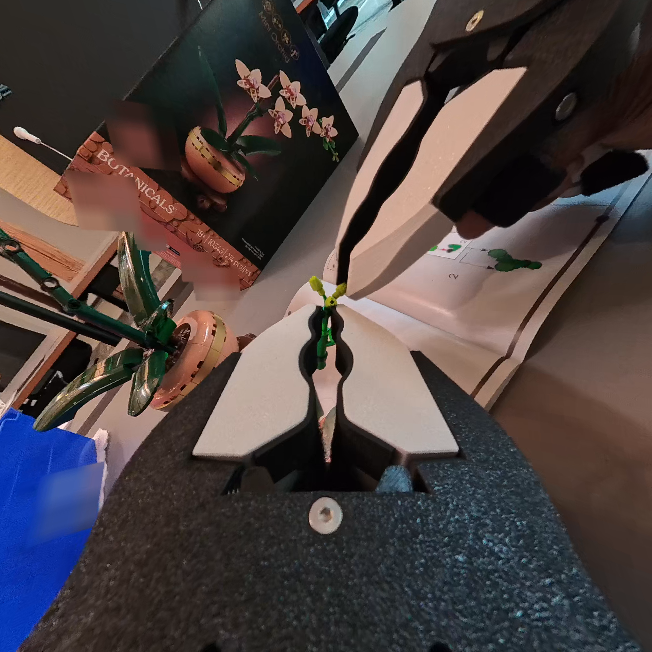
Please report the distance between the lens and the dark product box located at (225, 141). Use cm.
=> 28.4
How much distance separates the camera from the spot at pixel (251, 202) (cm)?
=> 31.8
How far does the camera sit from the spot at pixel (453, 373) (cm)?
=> 14.7
